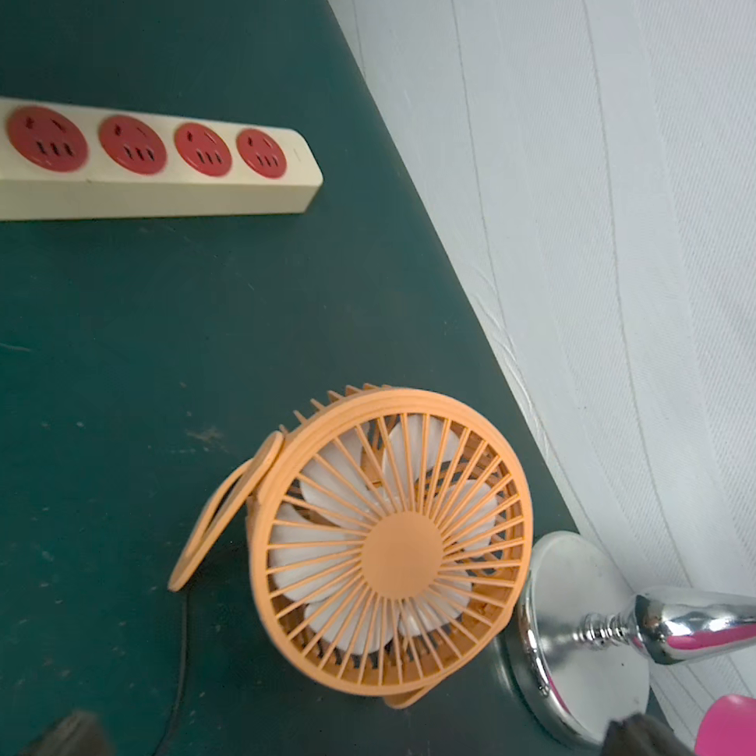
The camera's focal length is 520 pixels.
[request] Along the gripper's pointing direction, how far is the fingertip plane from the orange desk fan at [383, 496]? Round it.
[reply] 6 in
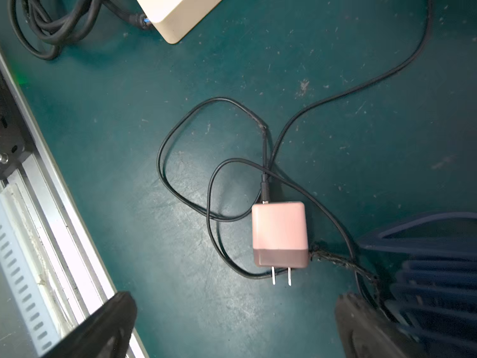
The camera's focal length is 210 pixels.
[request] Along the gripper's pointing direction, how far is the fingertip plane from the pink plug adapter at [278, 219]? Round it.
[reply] 3 in
